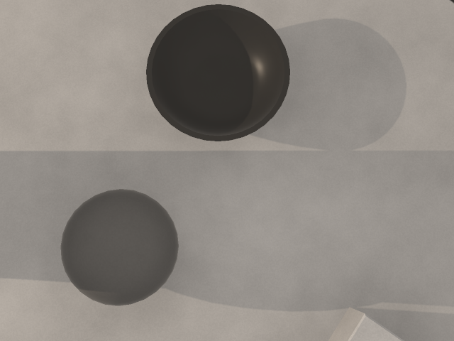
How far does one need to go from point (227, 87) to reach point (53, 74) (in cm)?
10.3

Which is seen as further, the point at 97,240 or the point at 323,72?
the point at 323,72

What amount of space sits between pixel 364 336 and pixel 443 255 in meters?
0.073

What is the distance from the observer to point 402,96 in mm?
289

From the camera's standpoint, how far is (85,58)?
0.294m

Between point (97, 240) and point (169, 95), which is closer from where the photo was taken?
point (97, 240)

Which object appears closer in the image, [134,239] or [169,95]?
[134,239]

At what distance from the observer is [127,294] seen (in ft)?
0.743

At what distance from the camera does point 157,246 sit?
22.7cm

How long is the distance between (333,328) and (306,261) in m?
0.038

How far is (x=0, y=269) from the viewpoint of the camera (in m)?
0.273

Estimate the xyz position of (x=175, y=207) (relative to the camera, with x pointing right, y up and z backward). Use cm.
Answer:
(-2.9, -2.1, -27.8)

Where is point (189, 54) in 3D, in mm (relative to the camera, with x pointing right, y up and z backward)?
(-22, 67, -287)

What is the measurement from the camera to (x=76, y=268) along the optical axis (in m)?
0.223

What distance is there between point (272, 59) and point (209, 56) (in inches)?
1.49

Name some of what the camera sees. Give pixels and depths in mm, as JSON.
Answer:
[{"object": "ball", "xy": [119, 247], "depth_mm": 219}]

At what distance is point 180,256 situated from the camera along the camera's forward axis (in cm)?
27.4

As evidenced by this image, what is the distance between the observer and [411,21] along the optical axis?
0.297 metres
